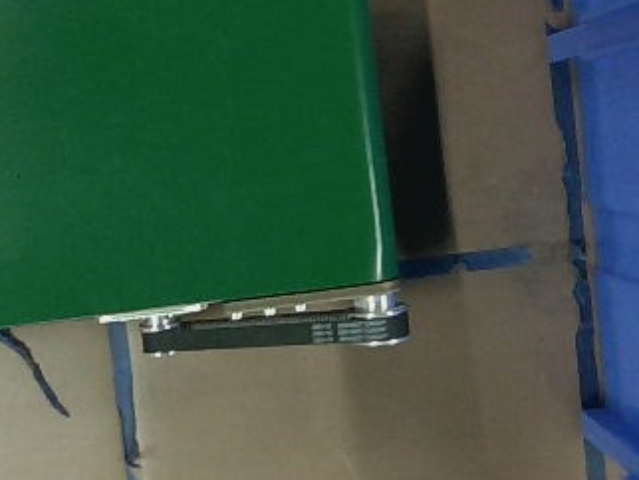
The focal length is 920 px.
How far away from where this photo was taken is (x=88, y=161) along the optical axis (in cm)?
39.5

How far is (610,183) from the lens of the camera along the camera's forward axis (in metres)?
0.453

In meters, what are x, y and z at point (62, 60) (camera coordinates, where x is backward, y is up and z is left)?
(-0.389, 0.078, 0.110)

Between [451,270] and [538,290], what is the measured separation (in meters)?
0.046

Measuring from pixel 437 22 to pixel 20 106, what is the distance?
0.209 m

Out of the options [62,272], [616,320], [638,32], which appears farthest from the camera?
[616,320]

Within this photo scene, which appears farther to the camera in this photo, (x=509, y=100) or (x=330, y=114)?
(x=509, y=100)

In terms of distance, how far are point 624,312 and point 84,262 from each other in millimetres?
254

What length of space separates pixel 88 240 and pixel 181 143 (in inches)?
2.33

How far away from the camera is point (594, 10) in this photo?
441 millimetres

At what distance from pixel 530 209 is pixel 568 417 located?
0.111 m

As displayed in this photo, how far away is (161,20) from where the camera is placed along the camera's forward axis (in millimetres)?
391

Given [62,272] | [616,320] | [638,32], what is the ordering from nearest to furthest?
[638,32]
[62,272]
[616,320]

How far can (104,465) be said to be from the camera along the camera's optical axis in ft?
1.564

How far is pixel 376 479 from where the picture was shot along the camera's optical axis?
0.490 metres

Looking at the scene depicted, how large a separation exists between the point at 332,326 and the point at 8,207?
0.152 m

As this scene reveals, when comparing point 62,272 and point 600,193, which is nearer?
point 62,272

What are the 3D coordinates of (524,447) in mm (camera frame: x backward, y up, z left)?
(-495, -108, -106)

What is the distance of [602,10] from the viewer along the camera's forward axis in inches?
16.65

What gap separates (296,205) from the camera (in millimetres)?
403

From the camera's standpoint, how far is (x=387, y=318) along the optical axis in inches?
16.08

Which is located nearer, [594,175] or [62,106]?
[62,106]

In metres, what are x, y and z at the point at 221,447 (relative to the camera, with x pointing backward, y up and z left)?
(-0.481, -0.109, 0.051)
